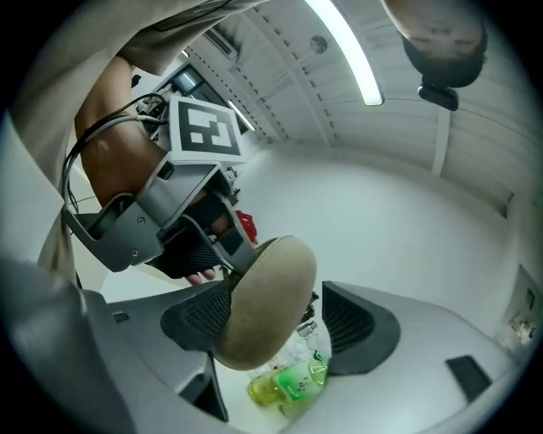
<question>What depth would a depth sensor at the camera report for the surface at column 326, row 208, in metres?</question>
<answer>1.38 metres</answer>
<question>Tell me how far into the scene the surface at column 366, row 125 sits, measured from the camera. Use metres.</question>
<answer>1.25 metres</answer>
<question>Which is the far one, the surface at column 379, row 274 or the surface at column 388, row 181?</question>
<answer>the surface at column 388, row 181</answer>
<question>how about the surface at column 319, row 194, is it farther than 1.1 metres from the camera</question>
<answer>yes</answer>
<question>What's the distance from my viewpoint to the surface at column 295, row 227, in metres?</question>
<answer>1.48 metres</answer>
